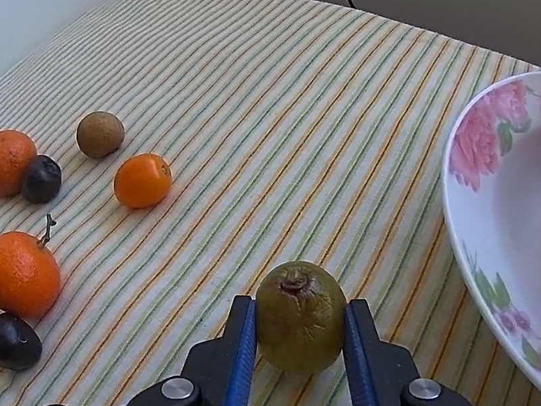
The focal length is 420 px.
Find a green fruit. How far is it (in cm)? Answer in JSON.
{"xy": [301, 301], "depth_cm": 11.0}
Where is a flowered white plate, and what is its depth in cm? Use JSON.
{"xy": [528, 237], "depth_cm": 14.6}
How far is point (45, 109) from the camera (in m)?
0.250
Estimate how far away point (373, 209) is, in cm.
17.1
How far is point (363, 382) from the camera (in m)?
0.081
